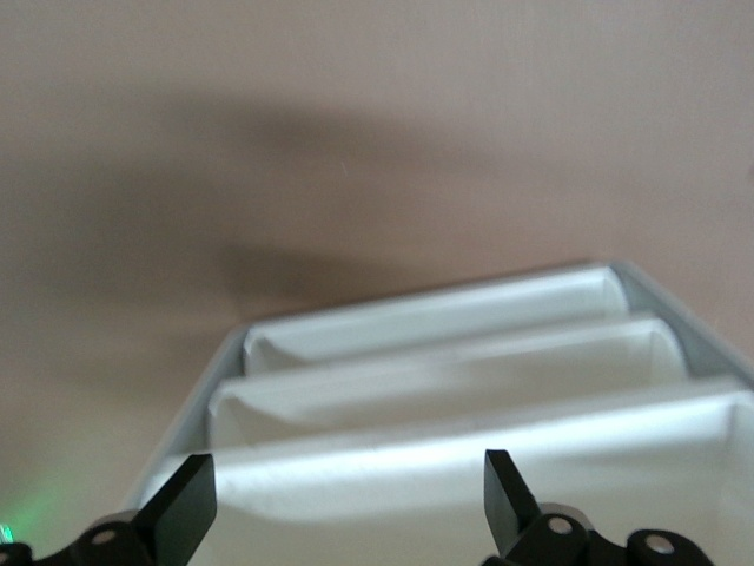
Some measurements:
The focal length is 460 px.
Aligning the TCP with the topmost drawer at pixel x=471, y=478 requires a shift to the right.
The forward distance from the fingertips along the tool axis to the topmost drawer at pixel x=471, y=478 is 0.03 m.
